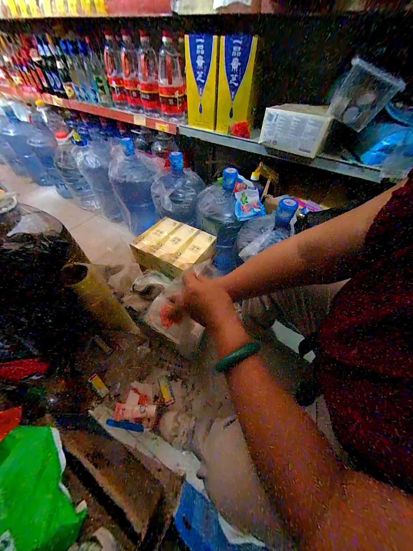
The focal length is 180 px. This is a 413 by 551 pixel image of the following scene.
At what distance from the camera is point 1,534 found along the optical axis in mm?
248

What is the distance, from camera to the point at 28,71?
1.302 meters

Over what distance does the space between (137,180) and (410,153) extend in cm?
104.7

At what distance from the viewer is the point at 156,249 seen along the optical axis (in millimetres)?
698

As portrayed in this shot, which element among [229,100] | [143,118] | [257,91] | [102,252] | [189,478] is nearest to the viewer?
[189,478]

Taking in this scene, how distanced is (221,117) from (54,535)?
4.249ft

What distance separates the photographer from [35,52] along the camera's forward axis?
46.56 inches

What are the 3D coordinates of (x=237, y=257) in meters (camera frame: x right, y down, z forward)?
(0.103, -0.059, 0.605)

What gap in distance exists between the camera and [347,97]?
22.09 inches

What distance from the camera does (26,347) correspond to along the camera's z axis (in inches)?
20.36

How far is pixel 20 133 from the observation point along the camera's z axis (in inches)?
49.23

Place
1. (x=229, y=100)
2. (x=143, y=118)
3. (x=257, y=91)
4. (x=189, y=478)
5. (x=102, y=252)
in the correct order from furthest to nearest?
(x=102, y=252), (x=143, y=118), (x=229, y=100), (x=257, y=91), (x=189, y=478)

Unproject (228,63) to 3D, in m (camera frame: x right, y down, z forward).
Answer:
(0.086, -0.826, 0.706)

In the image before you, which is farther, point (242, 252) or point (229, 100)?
point (229, 100)

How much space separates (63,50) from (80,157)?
710 mm

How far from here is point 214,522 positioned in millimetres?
388

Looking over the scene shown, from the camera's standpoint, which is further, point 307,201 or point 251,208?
point 307,201

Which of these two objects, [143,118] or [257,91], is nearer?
[257,91]

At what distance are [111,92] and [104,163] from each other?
0.457 meters

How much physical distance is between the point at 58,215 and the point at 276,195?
235.2cm

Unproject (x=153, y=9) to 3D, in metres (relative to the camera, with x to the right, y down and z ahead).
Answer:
(-0.202, -1.003, 0.683)

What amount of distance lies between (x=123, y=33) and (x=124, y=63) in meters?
0.121

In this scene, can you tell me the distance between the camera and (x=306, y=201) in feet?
2.881
